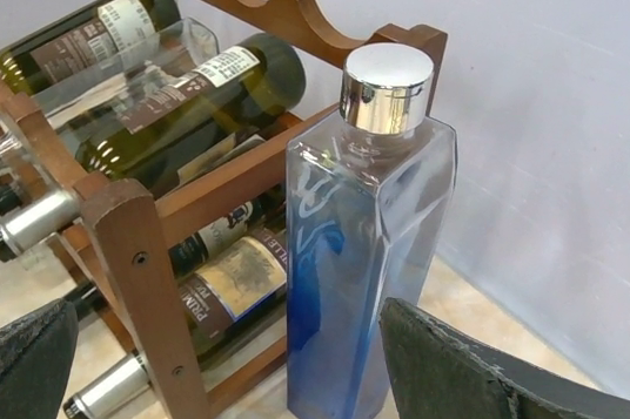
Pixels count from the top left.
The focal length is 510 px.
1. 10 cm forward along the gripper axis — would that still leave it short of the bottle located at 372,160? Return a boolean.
False
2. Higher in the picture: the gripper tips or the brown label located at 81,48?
The brown label located at 81,48
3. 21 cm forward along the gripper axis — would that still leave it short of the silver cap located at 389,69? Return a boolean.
False
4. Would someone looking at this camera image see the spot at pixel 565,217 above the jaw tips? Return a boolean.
True
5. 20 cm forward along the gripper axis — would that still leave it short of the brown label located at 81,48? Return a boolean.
True
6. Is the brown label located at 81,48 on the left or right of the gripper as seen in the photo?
Left
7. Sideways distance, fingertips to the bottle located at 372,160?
Right by 5.8 cm
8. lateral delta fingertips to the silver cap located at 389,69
Right by 6.0 cm
